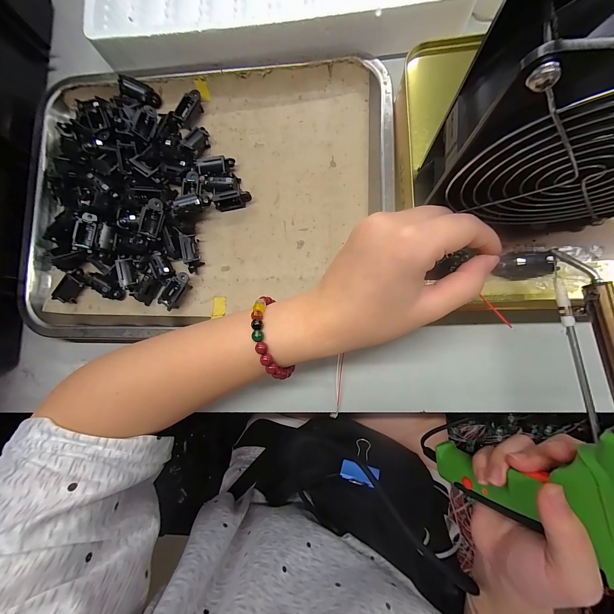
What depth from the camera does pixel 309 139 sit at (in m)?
0.264

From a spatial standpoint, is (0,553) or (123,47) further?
(123,47)

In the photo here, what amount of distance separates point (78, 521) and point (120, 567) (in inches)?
1.45

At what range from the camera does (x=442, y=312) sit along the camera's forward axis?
168mm

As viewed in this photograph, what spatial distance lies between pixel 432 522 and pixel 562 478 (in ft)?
0.745

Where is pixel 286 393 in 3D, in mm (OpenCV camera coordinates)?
(-19, 79, 251)

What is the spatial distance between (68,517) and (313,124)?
349mm

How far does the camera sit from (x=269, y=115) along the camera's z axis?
27.3 centimetres

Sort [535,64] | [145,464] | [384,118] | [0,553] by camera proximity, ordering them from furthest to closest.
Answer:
[384,118] > [145,464] > [0,553] > [535,64]

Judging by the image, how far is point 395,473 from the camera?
14.51 inches

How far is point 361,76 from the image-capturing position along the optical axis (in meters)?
0.253

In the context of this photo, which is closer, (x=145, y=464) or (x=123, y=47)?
(x=145, y=464)

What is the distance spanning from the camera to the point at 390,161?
238mm

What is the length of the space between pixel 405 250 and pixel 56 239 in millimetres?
315

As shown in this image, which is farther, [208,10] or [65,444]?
[208,10]

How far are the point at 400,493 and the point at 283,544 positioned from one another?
0.180m

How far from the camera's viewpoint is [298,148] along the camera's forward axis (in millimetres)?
264

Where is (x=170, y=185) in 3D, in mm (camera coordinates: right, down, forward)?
(-137, -122, 274)

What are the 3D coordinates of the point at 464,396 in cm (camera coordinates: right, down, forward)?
(13.6, 7.7, 23.5)

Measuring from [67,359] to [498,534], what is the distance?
418mm

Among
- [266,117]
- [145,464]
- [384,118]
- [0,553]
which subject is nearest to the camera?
[0,553]

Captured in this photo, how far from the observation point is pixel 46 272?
0.898 ft

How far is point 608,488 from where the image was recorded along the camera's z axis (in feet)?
0.492
